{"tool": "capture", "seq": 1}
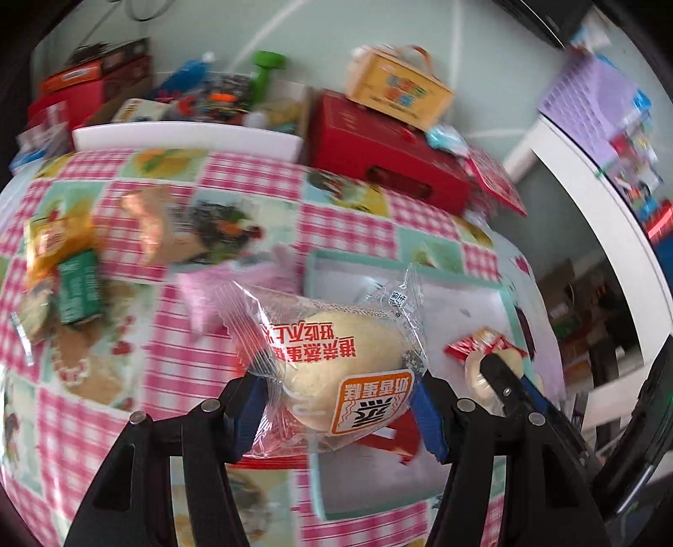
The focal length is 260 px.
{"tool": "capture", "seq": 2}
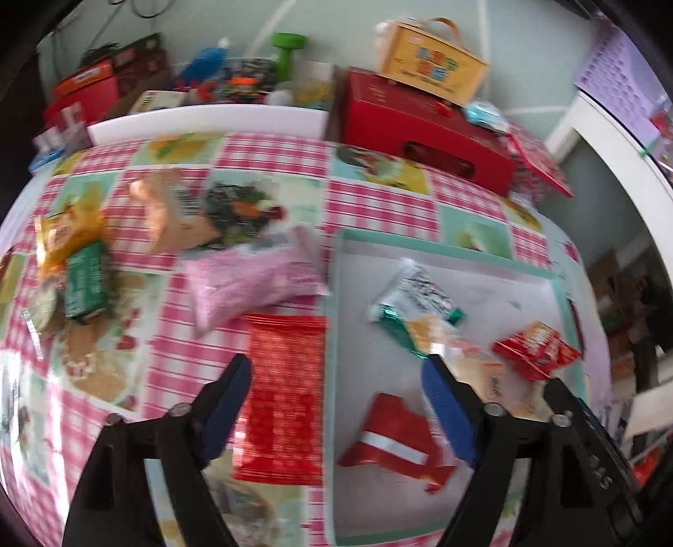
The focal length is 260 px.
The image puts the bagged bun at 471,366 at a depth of 0.139 m.
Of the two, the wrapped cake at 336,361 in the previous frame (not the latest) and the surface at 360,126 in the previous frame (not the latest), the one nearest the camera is the wrapped cake at 336,361 in the previous frame (not the latest).
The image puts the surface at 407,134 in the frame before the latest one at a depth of 0.427 m.
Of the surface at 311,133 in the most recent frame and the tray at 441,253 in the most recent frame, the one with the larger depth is the surface at 311,133 in the most recent frame.
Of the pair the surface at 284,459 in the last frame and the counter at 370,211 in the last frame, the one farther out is the counter at 370,211 in the last frame.
